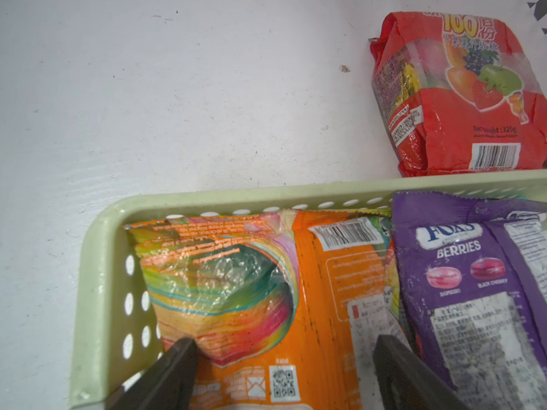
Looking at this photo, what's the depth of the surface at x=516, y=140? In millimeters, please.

193 mm

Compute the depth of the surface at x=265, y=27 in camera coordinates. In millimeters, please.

234 mm

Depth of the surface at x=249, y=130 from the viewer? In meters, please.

0.198 m

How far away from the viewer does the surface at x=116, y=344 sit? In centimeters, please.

7.9 cm

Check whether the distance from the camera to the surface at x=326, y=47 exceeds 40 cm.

no

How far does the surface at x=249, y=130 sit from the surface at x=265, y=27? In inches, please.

4.4 in

